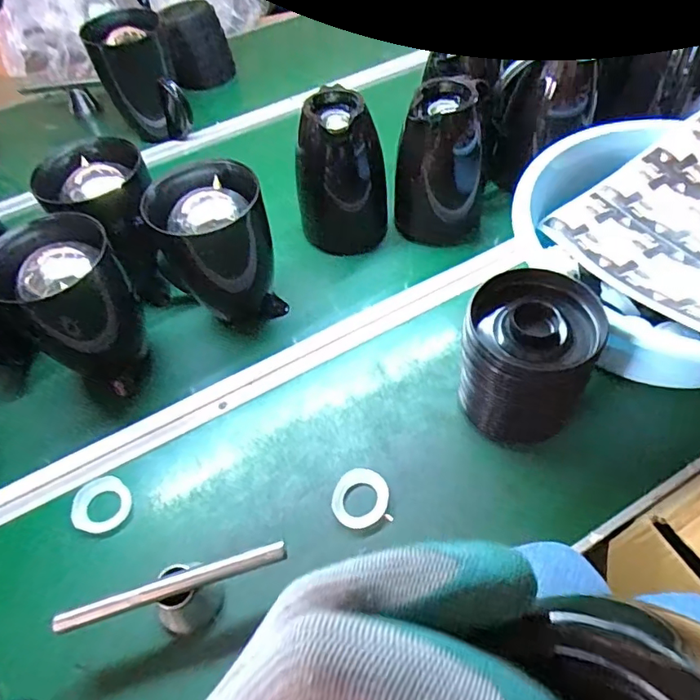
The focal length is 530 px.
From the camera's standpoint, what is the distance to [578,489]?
1.941ft

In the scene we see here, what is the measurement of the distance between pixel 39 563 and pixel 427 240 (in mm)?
628

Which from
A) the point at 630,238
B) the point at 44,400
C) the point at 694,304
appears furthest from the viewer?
the point at 44,400

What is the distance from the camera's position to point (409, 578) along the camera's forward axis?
0.368 ft

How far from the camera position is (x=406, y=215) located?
0.770 metres

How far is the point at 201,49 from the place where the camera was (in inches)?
42.40

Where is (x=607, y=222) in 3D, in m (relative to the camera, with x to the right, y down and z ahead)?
(0.323, -0.160, 0.661)

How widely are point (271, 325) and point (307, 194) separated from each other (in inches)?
7.50

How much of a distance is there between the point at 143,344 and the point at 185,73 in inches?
26.47

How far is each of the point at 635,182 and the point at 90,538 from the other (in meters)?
0.769

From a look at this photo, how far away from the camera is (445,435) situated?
60.0cm

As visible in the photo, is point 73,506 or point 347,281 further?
point 347,281

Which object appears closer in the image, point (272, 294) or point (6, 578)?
point (6, 578)

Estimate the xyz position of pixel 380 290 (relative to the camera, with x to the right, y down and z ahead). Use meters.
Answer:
(0.045, -0.087, 0.784)

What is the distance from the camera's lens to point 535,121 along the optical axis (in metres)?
0.759

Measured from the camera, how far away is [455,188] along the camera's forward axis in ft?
2.352

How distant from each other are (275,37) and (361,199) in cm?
70.5

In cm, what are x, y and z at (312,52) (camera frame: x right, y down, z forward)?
(-8.8, -70.5, 125.4)

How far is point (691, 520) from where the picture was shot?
502 millimetres

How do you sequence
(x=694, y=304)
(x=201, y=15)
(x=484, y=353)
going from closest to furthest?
(x=484, y=353) → (x=694, y=304) → (x=201, y=15)

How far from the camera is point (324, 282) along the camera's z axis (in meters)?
0.745

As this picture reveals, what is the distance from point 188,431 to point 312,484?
0.545ft

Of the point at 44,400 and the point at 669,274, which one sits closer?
the point at 669,274
